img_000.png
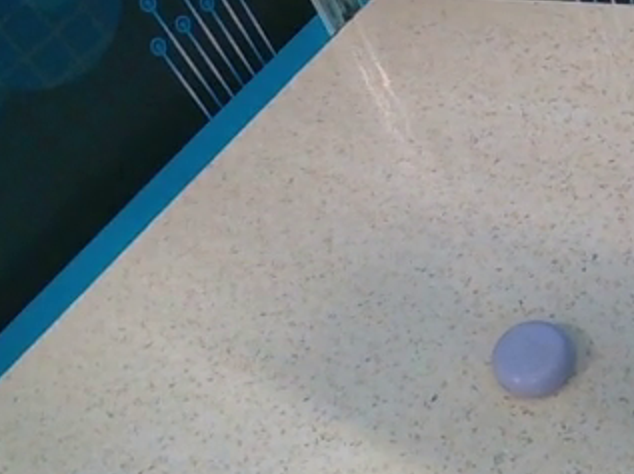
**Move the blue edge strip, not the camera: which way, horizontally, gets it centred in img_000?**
right

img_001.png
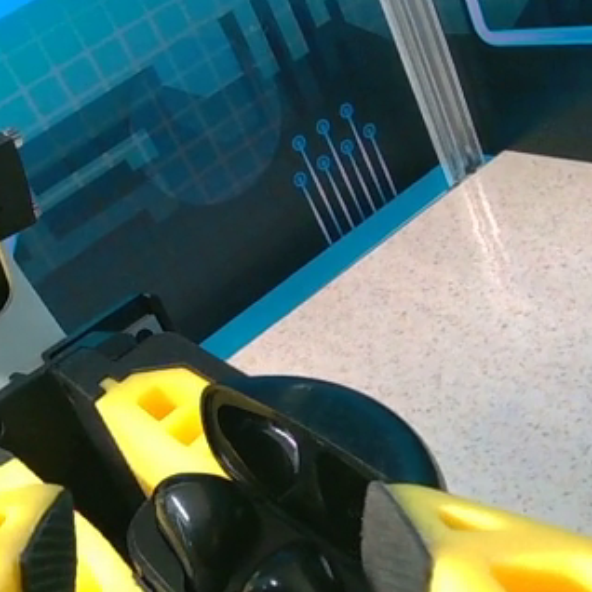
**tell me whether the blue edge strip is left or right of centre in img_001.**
right

